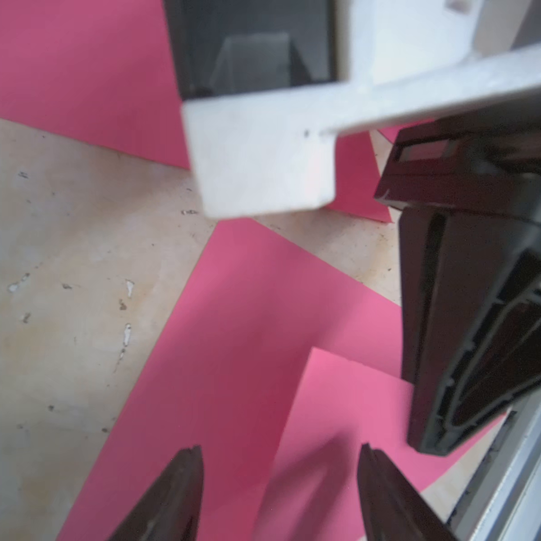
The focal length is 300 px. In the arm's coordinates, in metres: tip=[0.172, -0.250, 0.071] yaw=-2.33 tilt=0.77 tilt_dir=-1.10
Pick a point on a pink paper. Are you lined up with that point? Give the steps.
Pink paper: at (266, 303)
Spot straight below the gripper: (268, 451)
Offset right in the image ~ 0.016 m
Offset up in the image ~ 0.054 m
Image right, in the arm's axes = (cos(yaw), sin(yaw)) = (cos(-2.33), sin(-2.33)) = (-0.688, -0.725)
Image up, in the arm's axes = (-sin(yaw), cos(yaw)) = (0.725, -0.688)
Move = offset right * image right + offset up * image up = 0.016 * (-0.688, -0.725) + 0.054 * (0.725, -0.688) = (0.028, -0.049) m
New position = tip + move = (0.172, -0.250) + (0.028, -0.049) = (0.200, -0.299) m
Length of the move = sqrt(0.028**2 + (-0.049)**2) = 0.056 m
Lined up (within 0.02 m)? 0.056 >= 0.02, so no
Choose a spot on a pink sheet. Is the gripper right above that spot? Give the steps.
Pink sheet: at (61, 66)
Spot straight below the gripper: (268, 451)
Offset right in the image ~ -0.094 m
Offset up in the image ~ 0.163 m
Image right, in the arm's axes = (cos(yaw), sin(yaw)) = (cos(-2.33), sin(-2.33)) = (-0.688, -0.725)
Image up, in the arm's axes = (-sin(yaw), cos(yaw)) = (0.725, -0.688)
Move = offset right * image right + offset up * image up = -0.094 * (-0.688, -0.725) + 0.163 * (0.725, -0.688) = (0.183, -0.044) m
New position = tip + move = (0.172, -0.250) + (0.183, -0.044) = (0.355, -0.294) m
Length of the move = sqrt(0.183**2 + (-0.044)**2) = 0.188 m
Lined up (within 0.02 m)? 0.188 >= 0.02, so no
